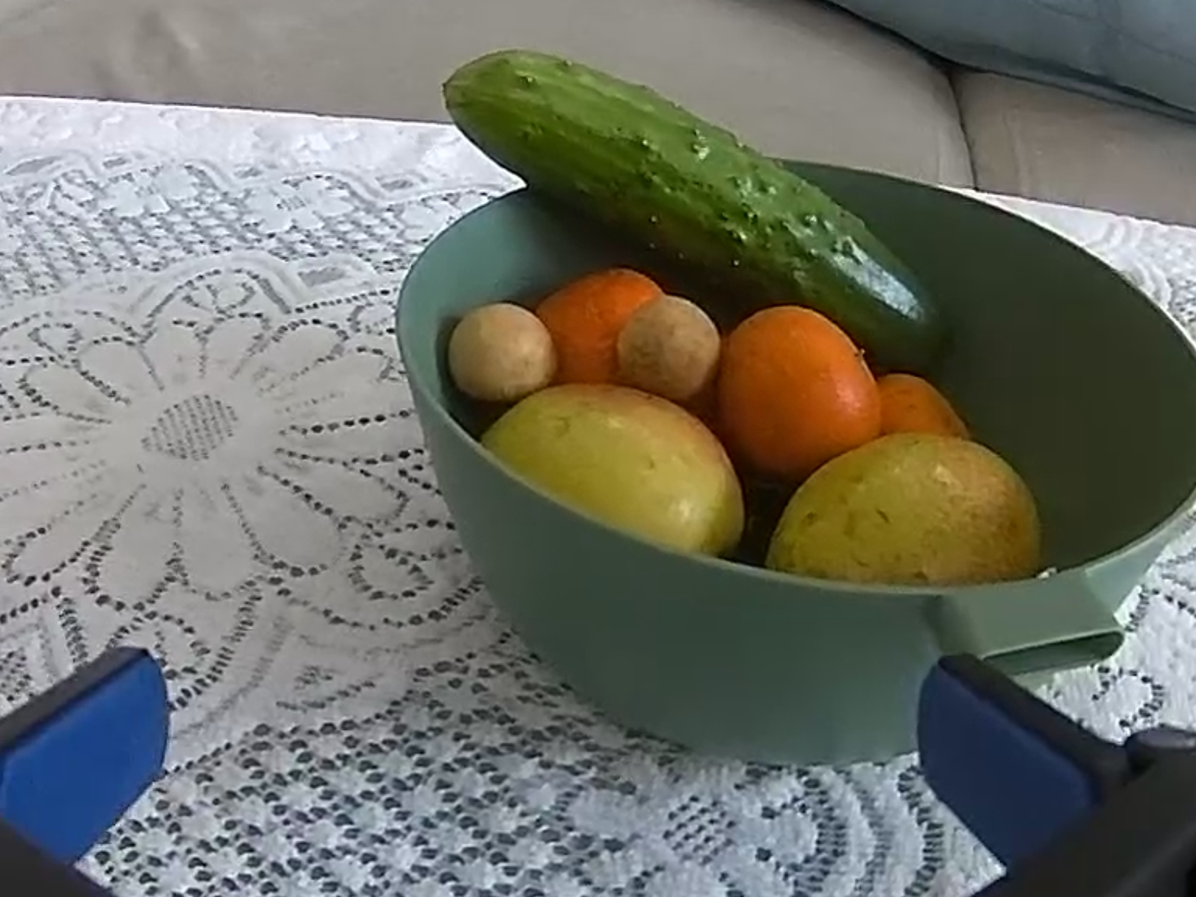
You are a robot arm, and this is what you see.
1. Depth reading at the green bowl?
Approximately 29 centimetres.
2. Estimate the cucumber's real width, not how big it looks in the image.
About 4 centimetres, judging by the image.
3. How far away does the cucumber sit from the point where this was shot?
Close to 31 centimetres.
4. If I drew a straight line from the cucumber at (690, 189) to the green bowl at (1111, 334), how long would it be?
12 centimetres
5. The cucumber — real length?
Roughly 16 centimetres at its longest.
